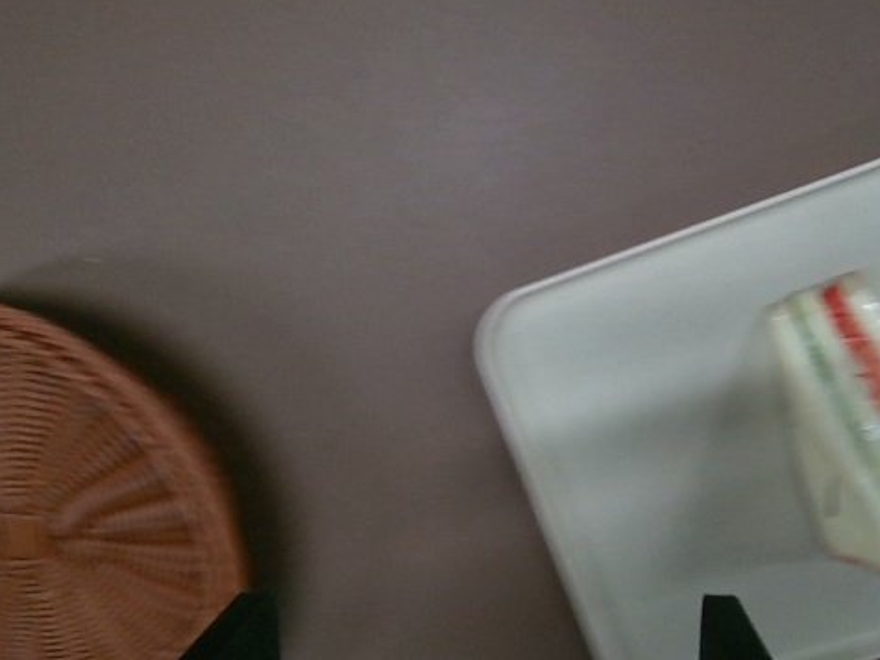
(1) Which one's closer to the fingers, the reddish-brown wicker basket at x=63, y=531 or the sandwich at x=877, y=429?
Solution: The sandwich.
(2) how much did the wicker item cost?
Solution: can't tell from a photo
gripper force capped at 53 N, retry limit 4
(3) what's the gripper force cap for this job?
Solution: 53 N
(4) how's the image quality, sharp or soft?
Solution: soft, a bit blurry and dim
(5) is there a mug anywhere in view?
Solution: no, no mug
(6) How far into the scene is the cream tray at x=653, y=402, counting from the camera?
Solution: 383 mm.
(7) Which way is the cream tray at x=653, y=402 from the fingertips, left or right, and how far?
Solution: 69 mm to the right.
